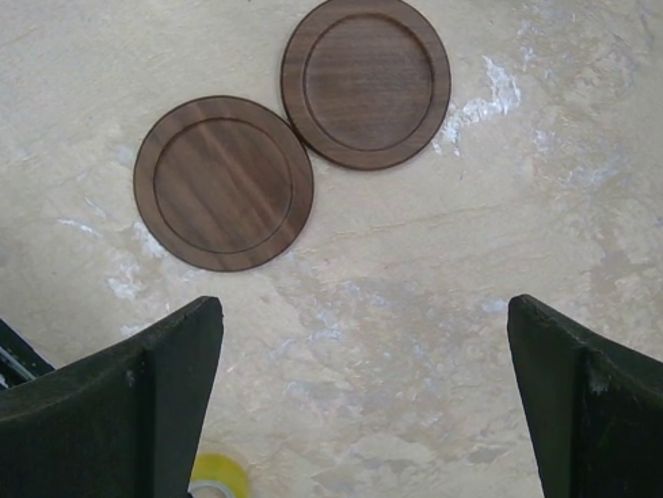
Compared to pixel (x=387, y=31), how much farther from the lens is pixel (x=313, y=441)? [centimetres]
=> 4.3 cm
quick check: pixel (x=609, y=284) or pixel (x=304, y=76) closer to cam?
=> pixel (x=304, y=76)
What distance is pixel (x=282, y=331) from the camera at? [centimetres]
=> 30.1 cm
